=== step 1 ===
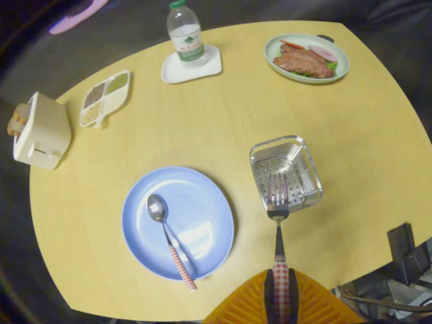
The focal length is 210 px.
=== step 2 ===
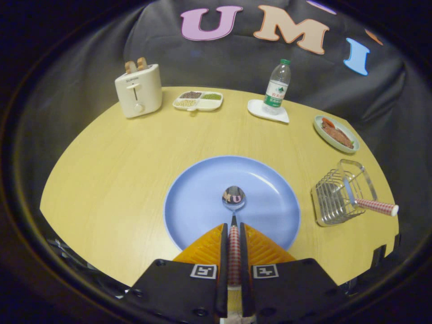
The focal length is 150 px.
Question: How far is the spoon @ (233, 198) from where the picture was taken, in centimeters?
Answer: 21.1 cm.

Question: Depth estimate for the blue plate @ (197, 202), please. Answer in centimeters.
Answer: 22.4 cm.

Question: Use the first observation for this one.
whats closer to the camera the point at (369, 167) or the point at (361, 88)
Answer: The point at (369, 167).

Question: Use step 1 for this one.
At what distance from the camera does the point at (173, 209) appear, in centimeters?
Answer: 35.2 cm.

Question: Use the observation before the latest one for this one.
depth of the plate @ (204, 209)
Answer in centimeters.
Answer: 34.0 cm.

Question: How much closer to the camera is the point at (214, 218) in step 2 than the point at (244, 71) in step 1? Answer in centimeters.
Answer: 23.0 cm.

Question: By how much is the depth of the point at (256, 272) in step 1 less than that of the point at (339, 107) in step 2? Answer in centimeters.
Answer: 23.9 cm.

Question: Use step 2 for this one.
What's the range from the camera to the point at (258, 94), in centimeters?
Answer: 59.6 cm.

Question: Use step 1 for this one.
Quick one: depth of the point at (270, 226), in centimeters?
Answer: 31.8 cm.

